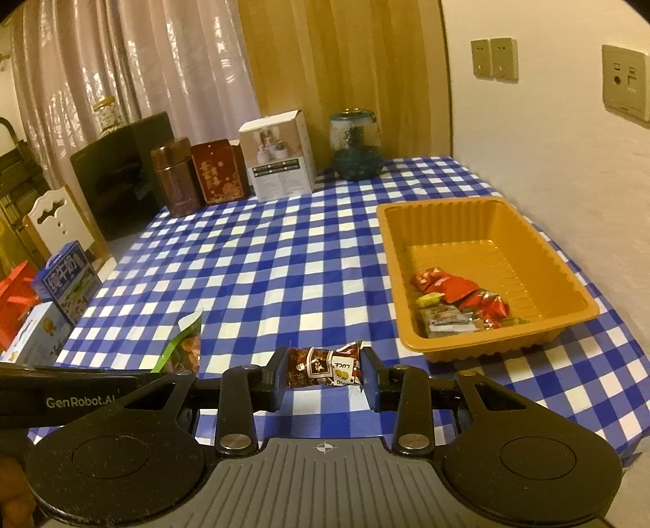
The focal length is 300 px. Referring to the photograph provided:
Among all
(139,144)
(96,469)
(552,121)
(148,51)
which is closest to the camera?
(96,469)

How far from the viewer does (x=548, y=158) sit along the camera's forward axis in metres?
0.370

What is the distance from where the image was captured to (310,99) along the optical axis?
66.9 cm

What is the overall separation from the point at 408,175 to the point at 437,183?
3.30 inches

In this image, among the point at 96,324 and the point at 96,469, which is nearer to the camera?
the point at 96,469

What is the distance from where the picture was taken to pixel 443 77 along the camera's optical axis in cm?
62.7

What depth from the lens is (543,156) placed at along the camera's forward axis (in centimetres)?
38.2

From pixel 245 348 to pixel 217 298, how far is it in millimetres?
122

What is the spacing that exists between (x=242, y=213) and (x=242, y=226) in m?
0.062

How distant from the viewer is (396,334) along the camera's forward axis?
13.00 inches

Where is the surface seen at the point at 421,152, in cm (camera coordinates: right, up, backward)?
(27.4, 36.0, -76.7)

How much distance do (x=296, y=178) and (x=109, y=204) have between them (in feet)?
2.428

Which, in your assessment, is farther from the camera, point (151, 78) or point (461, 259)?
point (151, 78)

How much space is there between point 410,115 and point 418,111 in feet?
0.081

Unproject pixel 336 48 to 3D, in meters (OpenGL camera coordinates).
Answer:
(0.031, 0.569, -0.586)

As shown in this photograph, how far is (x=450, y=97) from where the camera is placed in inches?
26.09

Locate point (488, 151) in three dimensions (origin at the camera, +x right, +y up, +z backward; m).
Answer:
(0.372, 0.291, -0.566)

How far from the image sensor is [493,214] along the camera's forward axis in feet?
1.365

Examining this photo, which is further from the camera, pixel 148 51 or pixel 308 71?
pixel 148 51

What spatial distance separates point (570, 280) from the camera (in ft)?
0.823

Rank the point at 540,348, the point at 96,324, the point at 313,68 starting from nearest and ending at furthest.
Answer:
1. the point at 540,348
2. the point at 96,324
3. the point at 313,68

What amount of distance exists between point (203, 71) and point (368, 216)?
140.0 cm

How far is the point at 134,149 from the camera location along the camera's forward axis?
2.510 feet
